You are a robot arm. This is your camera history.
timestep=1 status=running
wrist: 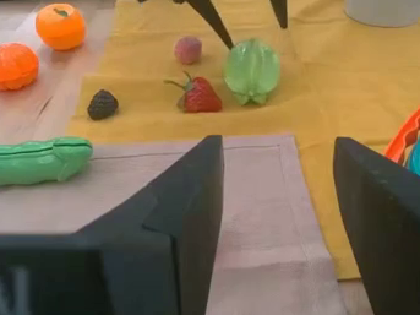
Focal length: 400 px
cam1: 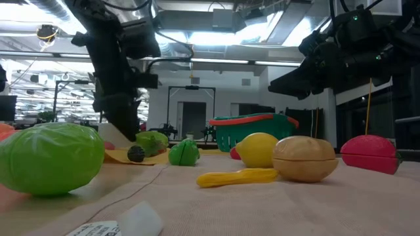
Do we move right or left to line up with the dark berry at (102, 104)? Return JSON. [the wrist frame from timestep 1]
{"answer": "left"}
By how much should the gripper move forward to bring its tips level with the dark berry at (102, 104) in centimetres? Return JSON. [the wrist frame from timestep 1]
{"answer_cm": 23.4}
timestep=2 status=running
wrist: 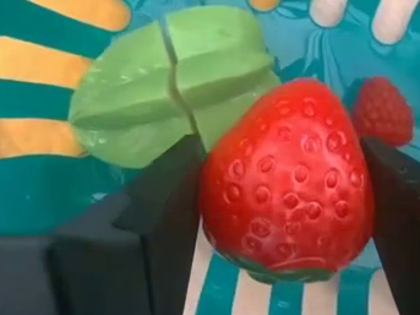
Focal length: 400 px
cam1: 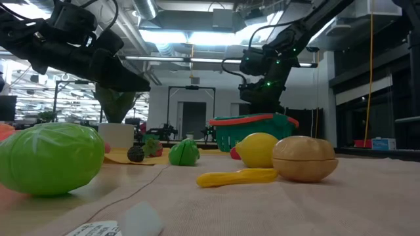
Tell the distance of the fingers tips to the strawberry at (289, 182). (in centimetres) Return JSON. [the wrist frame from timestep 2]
{"answer_cm": 2.4}
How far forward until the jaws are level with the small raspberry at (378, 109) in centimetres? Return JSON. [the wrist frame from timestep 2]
{"answer_cm": 4.7}
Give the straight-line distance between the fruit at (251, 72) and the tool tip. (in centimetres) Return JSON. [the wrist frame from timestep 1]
{"answer_cm": 26.3}
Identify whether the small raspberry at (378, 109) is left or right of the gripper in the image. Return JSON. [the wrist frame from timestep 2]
{"answer": "right"}
